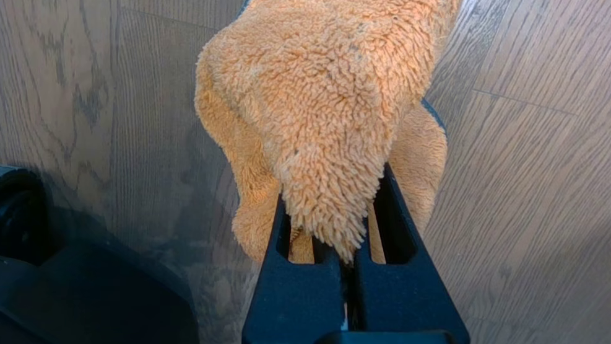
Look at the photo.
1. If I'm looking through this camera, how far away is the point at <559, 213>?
approximately 487 millimeters
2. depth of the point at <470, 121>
approximately 431 millimeters
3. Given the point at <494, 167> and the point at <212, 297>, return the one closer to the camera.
the point at <494, 167>
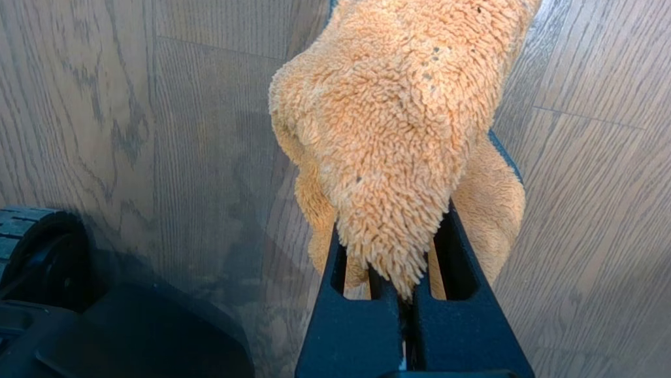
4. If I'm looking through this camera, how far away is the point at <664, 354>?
approximately 541 millimeters
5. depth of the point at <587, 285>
approximately 502 millimeters
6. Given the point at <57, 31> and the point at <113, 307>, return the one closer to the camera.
the point at <57, 31>
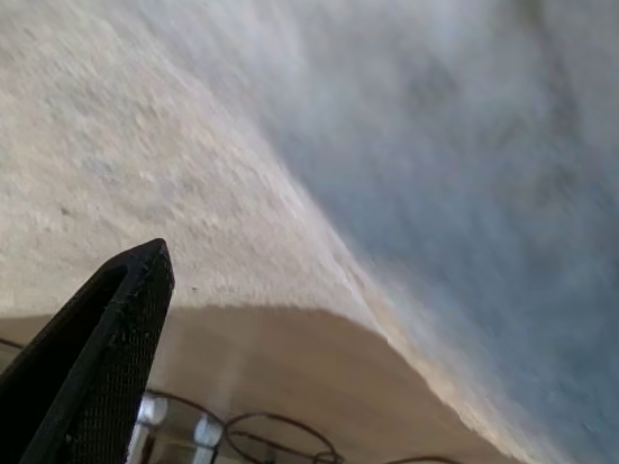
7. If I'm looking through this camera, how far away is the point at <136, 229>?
approximately 375 millimeters
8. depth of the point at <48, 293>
approximately 596 millimeters
